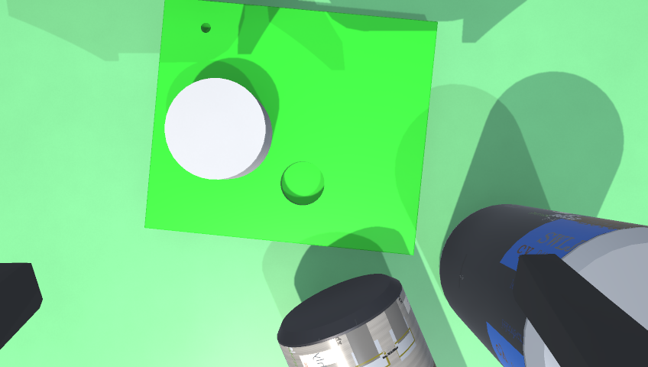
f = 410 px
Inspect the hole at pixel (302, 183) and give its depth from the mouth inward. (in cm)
0.7

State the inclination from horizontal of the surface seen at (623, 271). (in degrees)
0

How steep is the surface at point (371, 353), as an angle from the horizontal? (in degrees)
16

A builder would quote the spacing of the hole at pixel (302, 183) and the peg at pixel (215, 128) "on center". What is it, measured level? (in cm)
4.9

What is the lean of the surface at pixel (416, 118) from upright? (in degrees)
90

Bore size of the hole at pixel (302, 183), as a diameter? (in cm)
2.4

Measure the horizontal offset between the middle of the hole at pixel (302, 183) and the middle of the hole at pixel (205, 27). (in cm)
9.8

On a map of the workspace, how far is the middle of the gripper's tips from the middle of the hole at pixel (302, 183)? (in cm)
1.8

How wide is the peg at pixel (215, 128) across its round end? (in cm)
4.9

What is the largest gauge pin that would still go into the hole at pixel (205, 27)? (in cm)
0.5

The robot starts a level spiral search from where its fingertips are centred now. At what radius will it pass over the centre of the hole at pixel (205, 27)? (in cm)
11.5

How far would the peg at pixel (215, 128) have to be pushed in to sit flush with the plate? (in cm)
2.3

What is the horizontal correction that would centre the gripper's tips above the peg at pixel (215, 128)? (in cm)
6.3

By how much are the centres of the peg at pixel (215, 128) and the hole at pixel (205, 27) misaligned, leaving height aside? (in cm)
5.8

